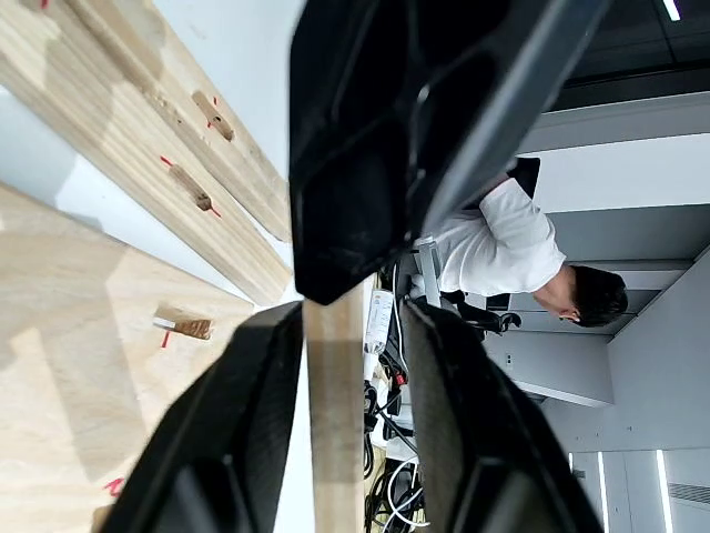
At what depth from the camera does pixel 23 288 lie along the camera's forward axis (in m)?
0.12

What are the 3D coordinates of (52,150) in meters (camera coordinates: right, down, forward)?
(-0.129, -0.058, 0.143)

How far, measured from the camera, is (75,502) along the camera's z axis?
130 millimetres

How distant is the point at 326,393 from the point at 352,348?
1.6 centimetres

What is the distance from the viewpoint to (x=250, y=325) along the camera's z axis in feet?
0.27

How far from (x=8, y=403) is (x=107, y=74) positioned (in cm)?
14.3

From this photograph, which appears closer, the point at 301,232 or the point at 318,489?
the point at 301,232

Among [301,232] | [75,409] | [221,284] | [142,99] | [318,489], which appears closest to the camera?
[301,232]

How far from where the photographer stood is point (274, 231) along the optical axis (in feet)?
0.93

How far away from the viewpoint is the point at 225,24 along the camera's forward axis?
239 mm

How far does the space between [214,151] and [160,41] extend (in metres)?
0.06

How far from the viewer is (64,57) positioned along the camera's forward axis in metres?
0.14

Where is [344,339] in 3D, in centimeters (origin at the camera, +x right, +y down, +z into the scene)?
(-0.3, 1.4, 9.1)

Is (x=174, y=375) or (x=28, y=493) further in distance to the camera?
(x=174, y=375)

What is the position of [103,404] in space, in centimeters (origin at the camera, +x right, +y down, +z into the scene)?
(-10.4, 4.9, 14.0)

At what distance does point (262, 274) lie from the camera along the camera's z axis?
24.7 cm

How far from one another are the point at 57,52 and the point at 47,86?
0.02m

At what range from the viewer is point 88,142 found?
152 mm

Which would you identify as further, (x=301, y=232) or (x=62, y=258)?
(x=62, y=258)

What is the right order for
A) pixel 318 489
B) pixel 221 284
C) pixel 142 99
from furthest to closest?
pixel 221 284, pixel 142 99, pixel 318 489

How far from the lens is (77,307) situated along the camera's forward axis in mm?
131

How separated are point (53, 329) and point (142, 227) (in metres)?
0.08
